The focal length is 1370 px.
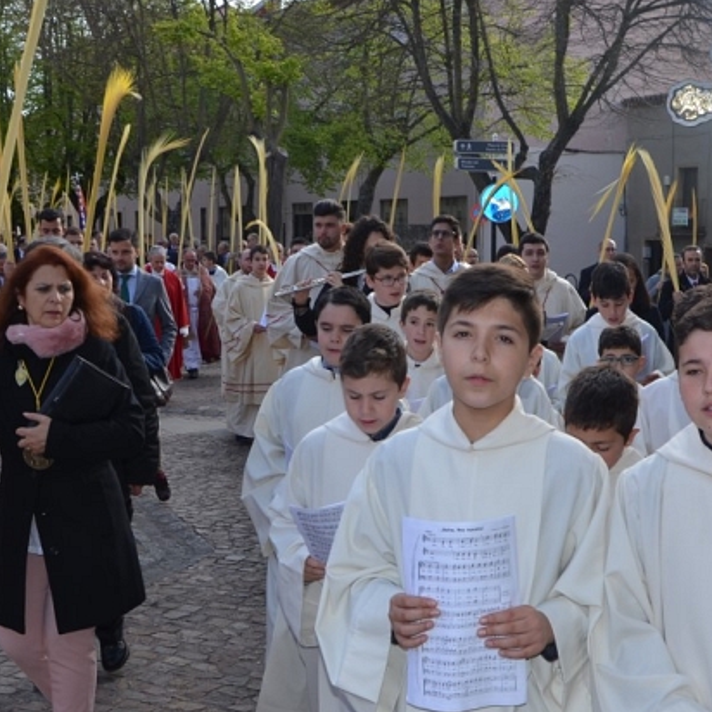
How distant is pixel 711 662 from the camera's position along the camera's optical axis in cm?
302

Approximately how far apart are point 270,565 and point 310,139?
30541mm

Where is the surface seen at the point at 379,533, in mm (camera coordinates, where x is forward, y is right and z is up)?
(3372, 58, -437)

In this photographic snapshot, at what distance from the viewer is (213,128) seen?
3473 centimetres

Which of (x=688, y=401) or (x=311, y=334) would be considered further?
(x=311, y=334)

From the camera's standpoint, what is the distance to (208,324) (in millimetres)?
20326

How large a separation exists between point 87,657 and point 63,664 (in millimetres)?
90

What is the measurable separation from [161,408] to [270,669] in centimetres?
1048

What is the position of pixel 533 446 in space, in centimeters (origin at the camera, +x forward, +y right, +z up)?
(330, 43, -22)

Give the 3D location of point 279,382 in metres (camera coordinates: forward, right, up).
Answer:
(5.21, -0.29, -0.10)

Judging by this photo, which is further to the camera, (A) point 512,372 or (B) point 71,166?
(B) point 71,166

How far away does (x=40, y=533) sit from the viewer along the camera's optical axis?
4582 millimetres

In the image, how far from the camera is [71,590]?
178 inches

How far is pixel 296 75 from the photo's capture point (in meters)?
24.6

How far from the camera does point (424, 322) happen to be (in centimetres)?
616

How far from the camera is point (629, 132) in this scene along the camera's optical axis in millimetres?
36061

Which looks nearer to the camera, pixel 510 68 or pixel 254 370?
pixel 254 370

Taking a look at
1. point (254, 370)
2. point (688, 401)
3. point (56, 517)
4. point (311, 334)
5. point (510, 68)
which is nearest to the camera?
point (688, 401)

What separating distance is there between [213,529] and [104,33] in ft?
92.0

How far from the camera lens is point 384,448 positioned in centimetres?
343

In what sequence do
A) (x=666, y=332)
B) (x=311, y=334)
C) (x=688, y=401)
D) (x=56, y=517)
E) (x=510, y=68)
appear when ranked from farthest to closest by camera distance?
1. (x=510, y=68)
2. (x=666, y=332)
3. (x=311, y=334)
4. (x=56, y=517)
5. (x=688, y=401)

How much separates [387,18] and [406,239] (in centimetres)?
1332

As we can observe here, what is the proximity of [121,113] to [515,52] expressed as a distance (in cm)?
1030
